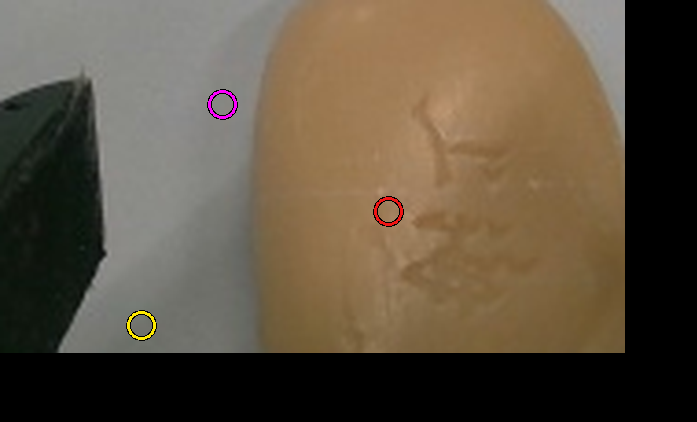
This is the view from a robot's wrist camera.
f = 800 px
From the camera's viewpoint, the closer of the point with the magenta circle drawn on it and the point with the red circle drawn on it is the point with the red circle drawn on it.
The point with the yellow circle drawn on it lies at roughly 13.2 cm from the camera.
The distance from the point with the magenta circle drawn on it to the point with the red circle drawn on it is 4.5 cm.
